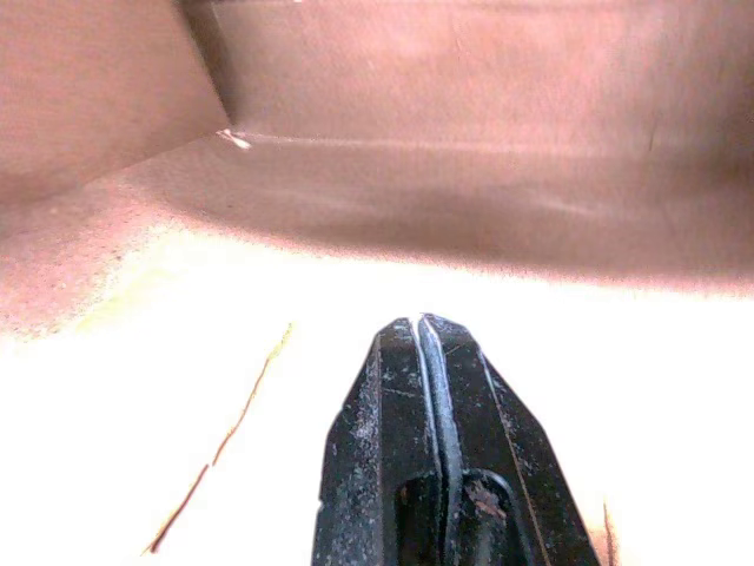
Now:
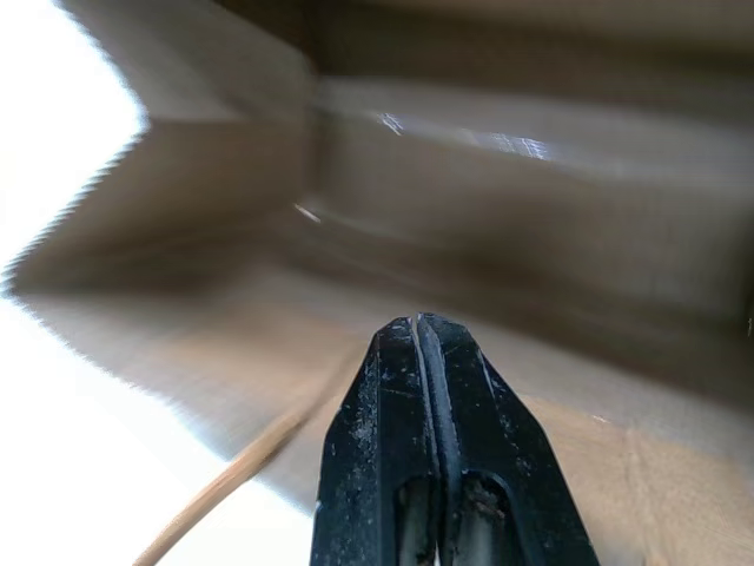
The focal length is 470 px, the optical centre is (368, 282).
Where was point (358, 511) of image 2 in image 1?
on the gripper
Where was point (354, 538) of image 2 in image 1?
on the gripper
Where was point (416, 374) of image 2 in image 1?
on the gripper
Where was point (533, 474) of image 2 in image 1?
on the gripper
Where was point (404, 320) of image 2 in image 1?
on the gripper
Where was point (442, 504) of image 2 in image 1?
on the gripper
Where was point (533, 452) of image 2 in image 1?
on the gripper
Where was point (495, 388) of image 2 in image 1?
on the gripper
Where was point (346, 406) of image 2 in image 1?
on the gripper
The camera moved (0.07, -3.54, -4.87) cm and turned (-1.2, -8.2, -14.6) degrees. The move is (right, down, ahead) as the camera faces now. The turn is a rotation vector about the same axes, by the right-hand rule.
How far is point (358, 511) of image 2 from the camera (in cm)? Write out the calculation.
Same point in image 1: it moves with the camera, so can't triangulate
Estimated depth ≈ 5.5 cm
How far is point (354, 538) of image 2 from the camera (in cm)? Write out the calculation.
Same point in image 1: it moves with the camera, so can't triangulate
Estimated depth ≈ 5.2 cm
